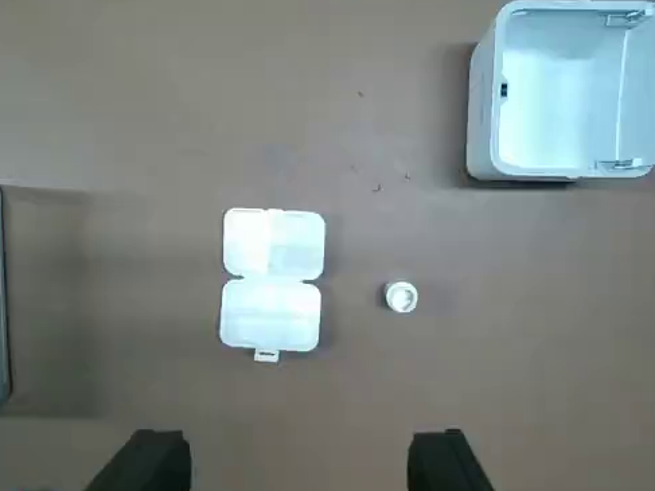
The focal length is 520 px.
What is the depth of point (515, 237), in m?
0.581
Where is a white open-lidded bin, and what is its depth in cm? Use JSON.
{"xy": [591, 88], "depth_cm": 54.7}
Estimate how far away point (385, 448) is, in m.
0.615
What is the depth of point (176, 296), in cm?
59.6
